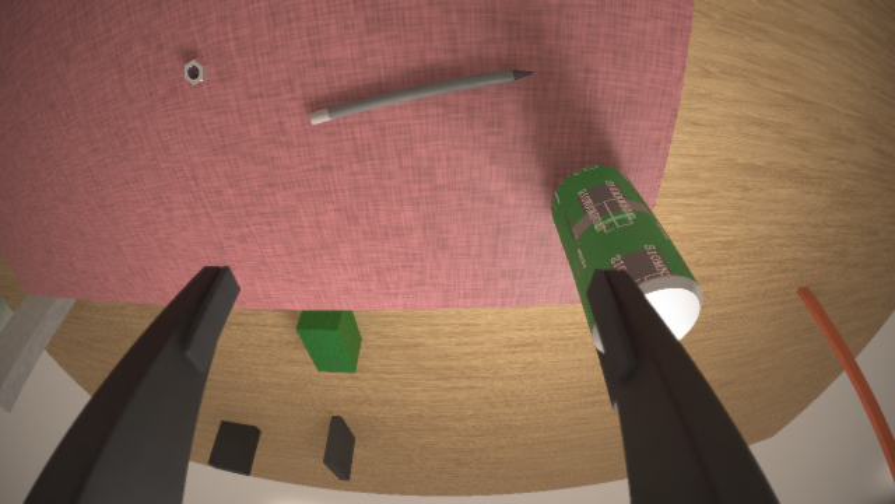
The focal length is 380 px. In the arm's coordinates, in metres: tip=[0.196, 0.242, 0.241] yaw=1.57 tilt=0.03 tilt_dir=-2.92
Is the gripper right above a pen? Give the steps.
Pen: pixel (417, 93)
Going straight down, the gripper lands at: (432, 90)
Error right in the picture: about -0.010 m
Error up in the picture: about -0.002 m
Picture right, in the arm's axes = (cos(yaw), sin(yaw)) = (cos(1.57), sin(1.57)) = (0.001, 1.000)
Picture up, in the arm's axes = (-sin(yaw), cos(yaw)) = (-1.000, 0.001)
Move = error right * picture right + error up * picture up = -0.010 * (0.001, 1.000) + (-0.002) * (-1.000, 0.001) = (0.002, -0.010) m
New position = tip + move = (0.196, 0.242) + (0.002, -0.010) = (0.198, 0.232) m
Length of the move = sqrt(0.002^2 + (-0.010)^2) = 0.010 m
Lined up (within 0.02 m)? 0.010 < 0.02, so yes
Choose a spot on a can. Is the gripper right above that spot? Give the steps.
Can: pixel (623, 240)
Going straight down, the gripper lands at: (432, 90)
Error right in the picture: about 0.103 m
Error up in the picture: about -0.052 m
Picture right, in the arm's axes = (cos(yaw), sin(yaw)) = (cos(1.57), sin(1.57)) = (0.001, 1.000)
Picture up, in the arm's axes = (-sin(yaw), cos(yaw)) = (-1.000, 0.001)
Move = error right * picture right + error up * picture up = 0.103 * (0.001, 1.000) + (-0.052) * (-1.000, 0.001) = (0.052, 0.103) m
New position = tip + move = (0.196, 0.242) + (0.052, 0.103) = (0.248, 0.345) m
Length of the move = sqrt(0.052^2 + 0.103^2) = 0.115 m
Lined up (within 0.02 m)? 0.115 >= 0.02, so no
